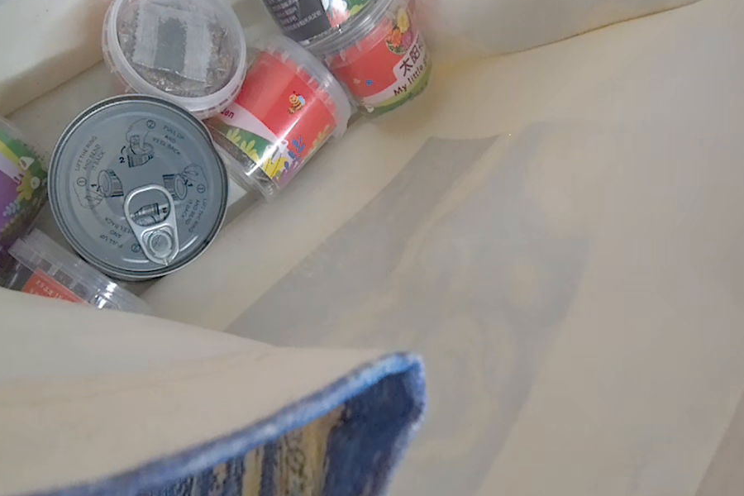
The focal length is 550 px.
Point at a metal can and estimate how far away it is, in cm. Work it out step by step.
Position in the image: (138, 188)
Edges: (58, 226), (214, 148)
Size in the image = √((214 - 58)² + (226 - 148)²) = 174 px
True size ≈ 7.2 cm
Distance = focal length · true size / size in the image = 550 · 7.2 / 174 = 22.8 cm
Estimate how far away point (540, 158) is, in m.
0.250
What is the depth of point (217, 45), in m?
0.259
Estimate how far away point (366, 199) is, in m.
0.316
